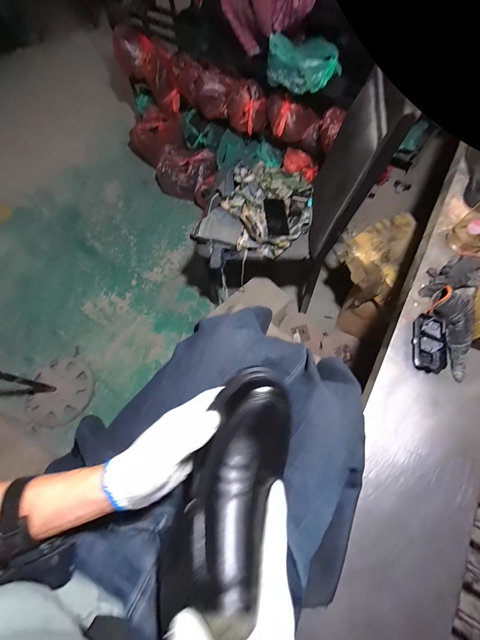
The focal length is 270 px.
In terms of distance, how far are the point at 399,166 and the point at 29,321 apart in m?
2.176

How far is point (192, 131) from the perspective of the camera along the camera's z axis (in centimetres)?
149.0

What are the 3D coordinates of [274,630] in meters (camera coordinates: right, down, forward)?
(0.029, 0.261, 0.223)

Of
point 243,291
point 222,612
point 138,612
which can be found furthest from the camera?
point 243,291

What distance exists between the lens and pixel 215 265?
0.930m

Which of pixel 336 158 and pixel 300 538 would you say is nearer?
pixel 300 538

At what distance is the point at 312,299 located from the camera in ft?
4.325

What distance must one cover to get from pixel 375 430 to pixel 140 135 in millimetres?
1829

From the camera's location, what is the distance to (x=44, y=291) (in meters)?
1.404

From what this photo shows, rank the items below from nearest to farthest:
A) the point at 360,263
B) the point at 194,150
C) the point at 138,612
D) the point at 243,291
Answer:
the point at 138,612
the point at 360,263
the point at 243,291
the point at 194,150

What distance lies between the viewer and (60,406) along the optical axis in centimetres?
114.7

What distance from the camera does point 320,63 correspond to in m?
0.989

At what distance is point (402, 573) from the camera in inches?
15.76

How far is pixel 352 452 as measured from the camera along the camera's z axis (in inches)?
14.19

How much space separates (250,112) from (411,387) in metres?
1.357

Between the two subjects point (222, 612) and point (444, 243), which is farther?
point (444, 243)

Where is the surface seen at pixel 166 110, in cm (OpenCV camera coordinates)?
(-40.0, -114.3, 145.0)

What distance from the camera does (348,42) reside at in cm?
119.6

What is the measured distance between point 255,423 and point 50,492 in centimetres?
22.5

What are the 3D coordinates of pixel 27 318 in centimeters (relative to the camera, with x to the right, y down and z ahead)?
(-107.9, -0.8, 134.7)

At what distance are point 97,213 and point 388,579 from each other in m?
1.774

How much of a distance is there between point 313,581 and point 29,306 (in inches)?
63.30

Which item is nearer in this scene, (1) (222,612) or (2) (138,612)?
(1) (222,612)
